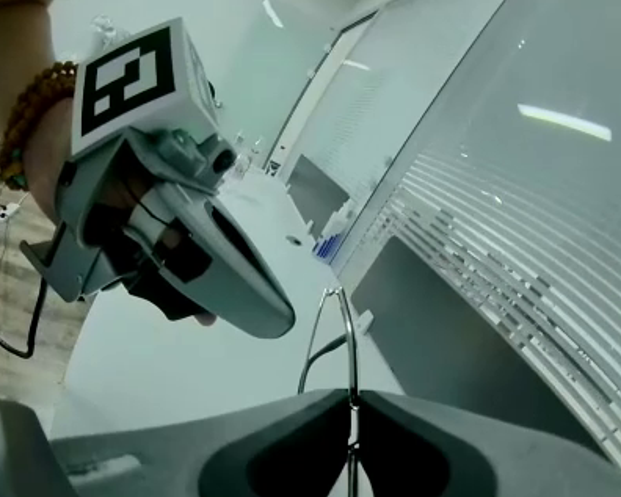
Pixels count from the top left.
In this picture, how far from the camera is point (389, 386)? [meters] Around 0.449 m.
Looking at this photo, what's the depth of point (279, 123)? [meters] 2.439 m from the camera.
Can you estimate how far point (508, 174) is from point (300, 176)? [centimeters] Around 115.5 cm, point to point.
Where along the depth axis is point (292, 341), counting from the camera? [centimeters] 48.1 cm.
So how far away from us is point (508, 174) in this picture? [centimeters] It's 38.6 cm away.
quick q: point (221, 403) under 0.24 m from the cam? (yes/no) no
